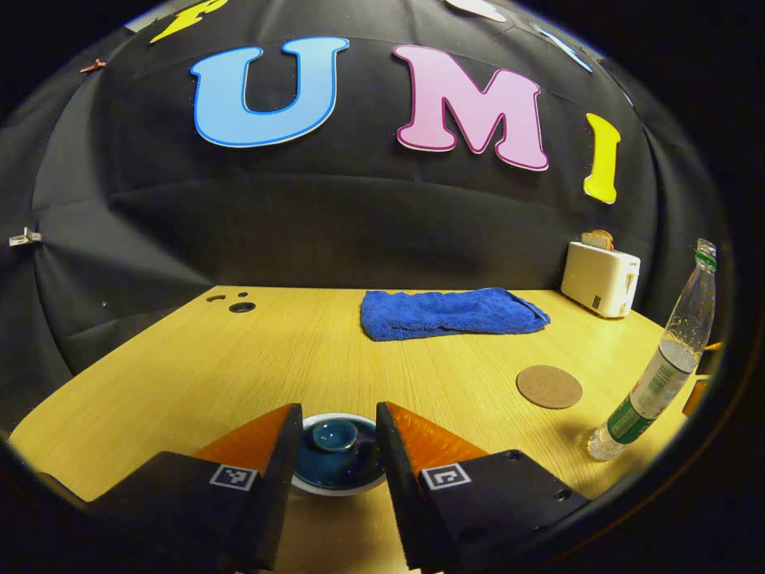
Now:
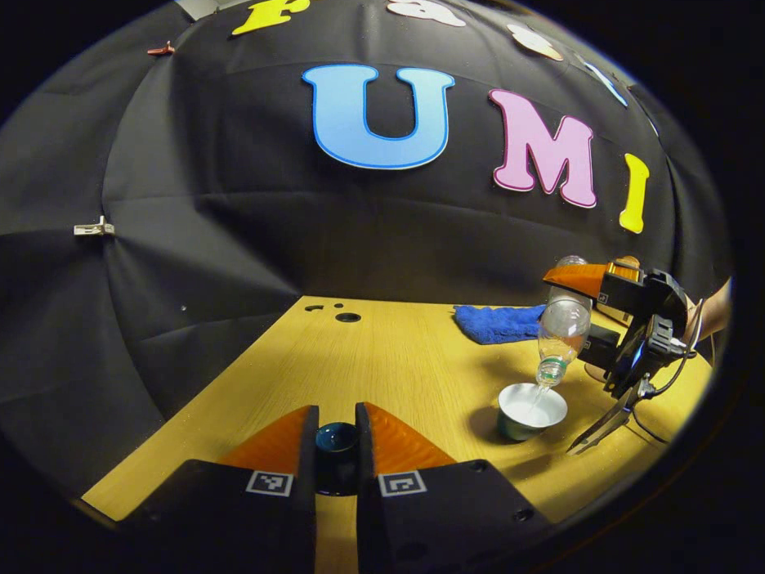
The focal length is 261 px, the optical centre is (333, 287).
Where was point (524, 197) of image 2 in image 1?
[443, 159]
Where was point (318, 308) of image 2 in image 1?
[219, 298]
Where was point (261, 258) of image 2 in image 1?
[166, 251]
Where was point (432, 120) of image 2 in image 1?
[317, 86]
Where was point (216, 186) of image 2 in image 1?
[122, 186]
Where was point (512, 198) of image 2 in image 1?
[427, 160]
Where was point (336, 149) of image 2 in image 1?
[213, 132]
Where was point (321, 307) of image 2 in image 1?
[223, 296]
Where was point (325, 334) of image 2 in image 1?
[203, 328]
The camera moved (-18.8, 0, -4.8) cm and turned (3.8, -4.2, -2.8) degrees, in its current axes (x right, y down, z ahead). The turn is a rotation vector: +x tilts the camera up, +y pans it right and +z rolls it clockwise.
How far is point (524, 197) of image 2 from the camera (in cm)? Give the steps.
Match in image 1: (443, 159)
Lens distortion: too large to triangulate
Depth by eye ≈ 44.9 cm
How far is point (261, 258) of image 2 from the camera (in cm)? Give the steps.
Match in image 1: (166, 251)
Lens distortion: too large to triangulate
Depth by eye ≈ 63.6 cm
